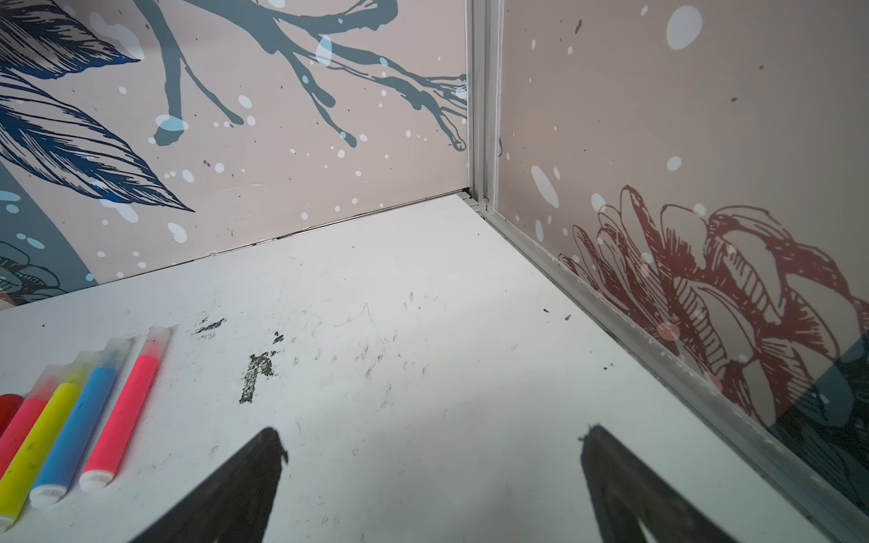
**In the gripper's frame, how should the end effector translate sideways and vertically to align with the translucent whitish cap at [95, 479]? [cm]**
20.9 cm to the left, 10.9 cm down

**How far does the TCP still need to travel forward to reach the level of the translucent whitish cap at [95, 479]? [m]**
0.054 m

